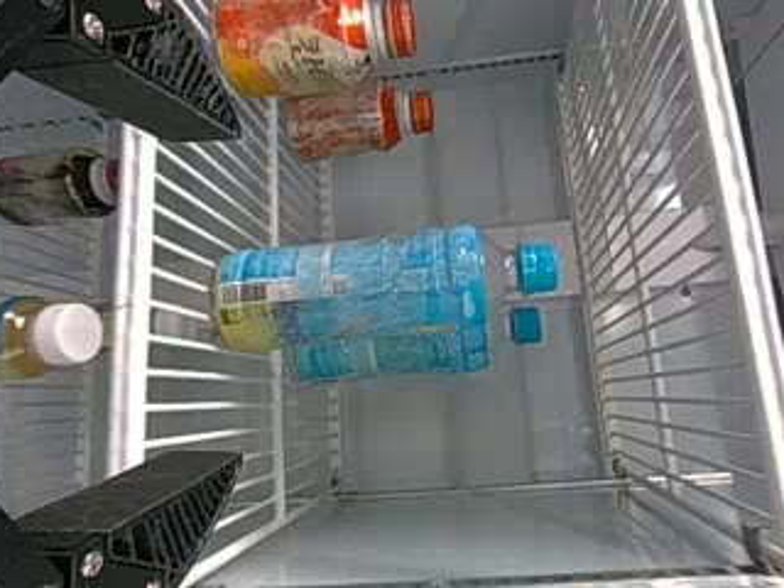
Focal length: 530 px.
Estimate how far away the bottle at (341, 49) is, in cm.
34.6
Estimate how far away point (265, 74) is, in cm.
35.5
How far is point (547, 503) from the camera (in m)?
0.444
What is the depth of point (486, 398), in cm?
56.9
